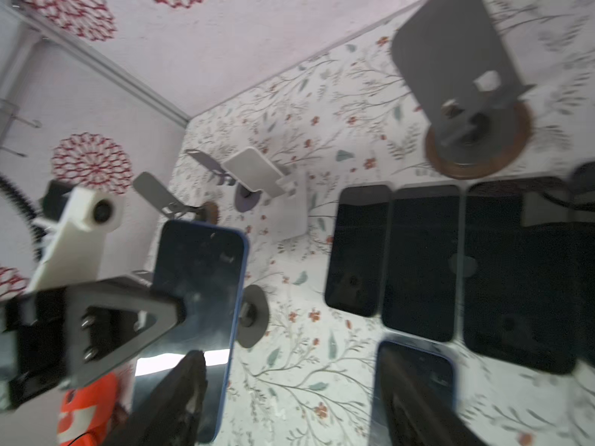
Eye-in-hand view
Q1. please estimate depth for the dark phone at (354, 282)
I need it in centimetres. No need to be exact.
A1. About 30 centimetres

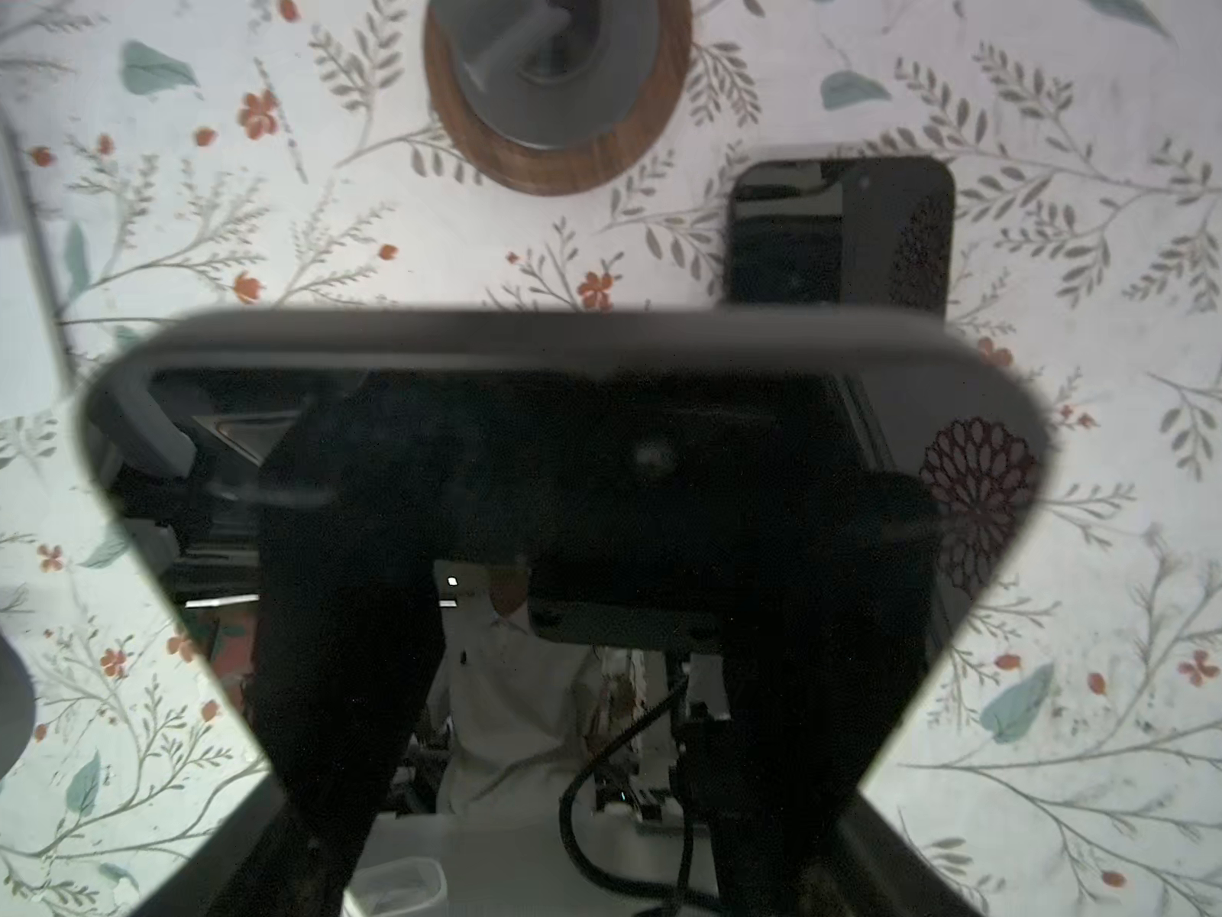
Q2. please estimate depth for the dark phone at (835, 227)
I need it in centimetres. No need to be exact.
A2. About 17 centimetres

